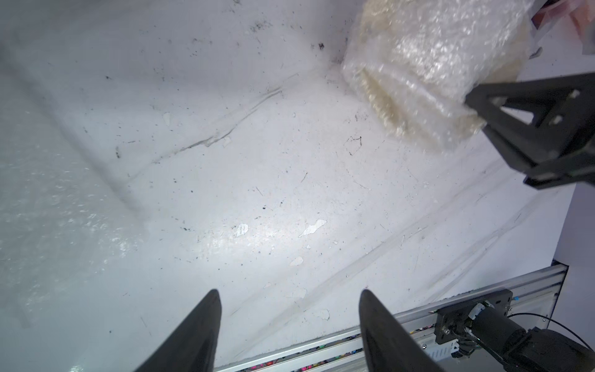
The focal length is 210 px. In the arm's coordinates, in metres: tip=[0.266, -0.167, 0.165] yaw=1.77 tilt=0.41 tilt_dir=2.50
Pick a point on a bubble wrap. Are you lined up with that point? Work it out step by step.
Bubble wrap: at (426, 48)
Spot straight below the gripper: (254, 204)
Error right in the image: about 0.123 m
Error up in the image: about 0.129 m
Image right, in the arm's axes = (cos(yaw), sin(yaw)) = (cos(1.77), sin(1.77)) = (-0.198, 0.980)
Image up, in the arm's axes = (-sin(yaw), cos(yaw)) = (-0.980, -0.198)
Move = error right * image right + error up * image up = 0.123 * (-0.198, 0.980) + 0.129 * (-0.980, -0.198) = (-0.151, 0.095) m
Target = tip + move = (0.266, -0.167) + (-0.151, 0.095) = (0.115, -0.072) m
Distance to move = sqrt((-0.151)^2 + 0.095^2) = 0.178 m
Lined up (within 0.02 m)? 0.178 >= 0.02, so no
